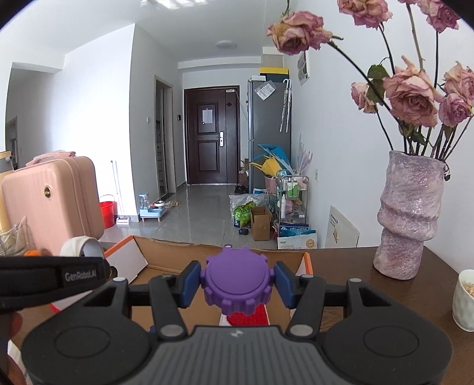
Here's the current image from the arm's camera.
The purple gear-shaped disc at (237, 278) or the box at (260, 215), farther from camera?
The box
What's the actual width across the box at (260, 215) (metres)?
About 0.186 m
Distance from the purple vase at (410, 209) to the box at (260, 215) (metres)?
About 1.837 m
